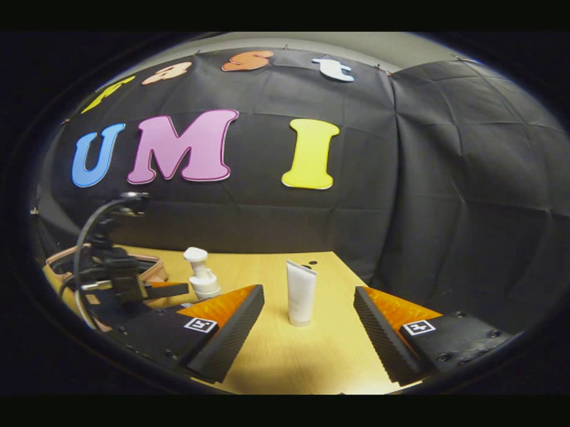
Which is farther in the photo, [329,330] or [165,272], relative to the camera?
[165,272]

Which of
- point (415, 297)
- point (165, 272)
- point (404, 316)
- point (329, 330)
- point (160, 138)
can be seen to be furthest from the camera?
point (415, 297)

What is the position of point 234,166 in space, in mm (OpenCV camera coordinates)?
(-161, -166, 568)

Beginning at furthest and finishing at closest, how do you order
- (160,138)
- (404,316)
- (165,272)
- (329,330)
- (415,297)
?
(415,297) > (160,138) > (165,272) > (329,330) > (404,316)

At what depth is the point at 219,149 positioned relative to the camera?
54.5 centimetres

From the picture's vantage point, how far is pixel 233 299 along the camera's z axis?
11.4cm

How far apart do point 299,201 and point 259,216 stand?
0.483 ft

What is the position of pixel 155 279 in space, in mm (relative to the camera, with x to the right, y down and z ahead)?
(-325, 176, 358)

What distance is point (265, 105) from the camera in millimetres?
554

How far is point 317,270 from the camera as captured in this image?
0.544 metres

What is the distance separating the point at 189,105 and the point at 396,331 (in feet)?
2.531

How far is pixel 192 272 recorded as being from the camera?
0.485 meters

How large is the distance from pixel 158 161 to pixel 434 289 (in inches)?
45.54

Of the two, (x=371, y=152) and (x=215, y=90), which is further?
(x=371, y=152)

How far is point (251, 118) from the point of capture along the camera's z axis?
55.0cm

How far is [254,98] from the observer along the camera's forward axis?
0.544 meters

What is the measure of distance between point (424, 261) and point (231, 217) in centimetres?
75.7

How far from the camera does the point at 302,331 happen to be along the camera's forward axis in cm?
27.9

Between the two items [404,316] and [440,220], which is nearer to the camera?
[404,316]

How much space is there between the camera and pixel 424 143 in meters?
0.579

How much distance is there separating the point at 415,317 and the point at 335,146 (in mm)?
660

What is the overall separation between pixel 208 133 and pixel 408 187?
0.799 meters

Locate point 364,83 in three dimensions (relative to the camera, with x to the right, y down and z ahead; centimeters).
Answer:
(34.2, -70.4, 62.5)
